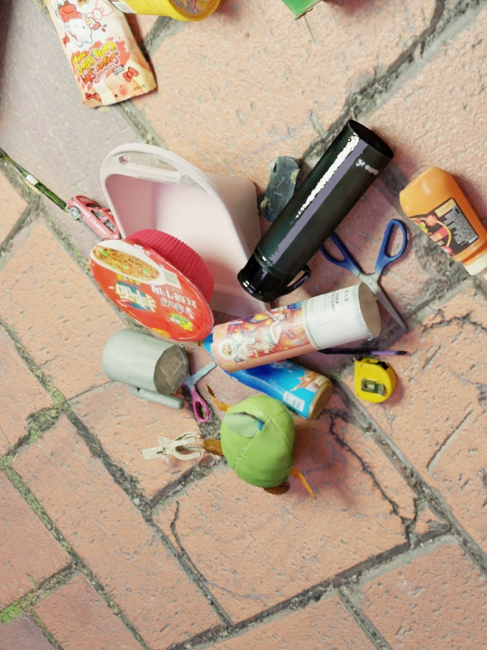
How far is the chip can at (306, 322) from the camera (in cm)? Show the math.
Edges: (211, 348), (379, 307)
Real span parallel to the image plane ≈ 22.4 cm
Apparent span = sqrt((379 - 211)^2 + (348 - 307)^2) = 173 px
Focal length ≈ 830 px
Distance = focal length * real span / apparent span = 830 * 22.4 / 173 = 107.5 cm
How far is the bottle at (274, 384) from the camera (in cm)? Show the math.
Edges: (233, 372), (315, 418)
Real span parallel to the image plane ≈ 13.2 cm
Apparent span = sqrt((315 - 233)^2 + (418 - 372)^2) = 94 px
Distance = focal length * real span / apparent span = 830 * 13.2 / 94 = 116.6 cm
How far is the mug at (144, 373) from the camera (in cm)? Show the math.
Edges: (103, 349), (186, 377)
Real span parallel to the image plane ≈ 13.4 cm
Apparent span = sqrt((186 - 103)^2 + (377 - 349)^2) = 88 px
Distance = focal length * real span / apparent span = 830 * 13.4 / 88 = 126.4 cm
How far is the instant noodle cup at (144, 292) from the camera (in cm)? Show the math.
Edges: (96, 245), (211, 330)
Real span parallel to the image plane ≈ 19.5 cm
Apparent span = sqrt((211 - 96)^2 + (330 - 245)^2) = 143 px
Distance = focal length * real span / apparent span = 830 * 19.5 / 143 = 113.2 cm
